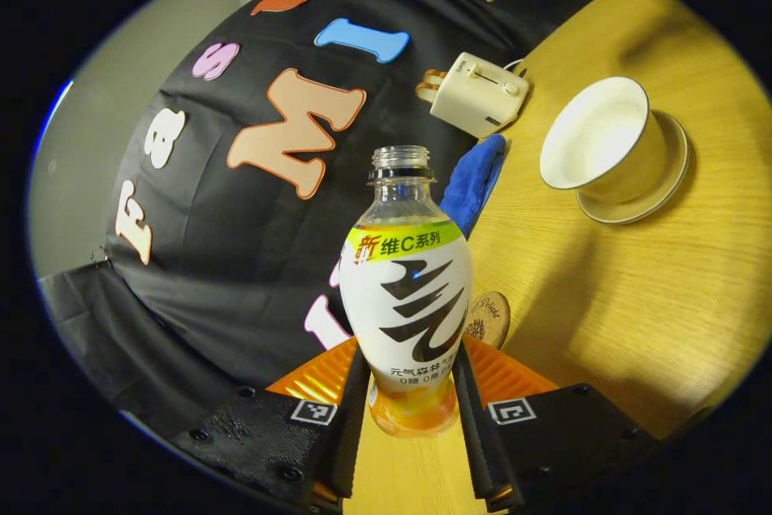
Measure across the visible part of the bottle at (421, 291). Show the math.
Real span ≈ 5.2 cm
Edges: (340, 291), (470, 291)
Span in the image = 470 - 340 = 130 px
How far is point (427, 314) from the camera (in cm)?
9.1
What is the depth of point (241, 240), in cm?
70.1
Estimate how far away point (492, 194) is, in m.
0.351
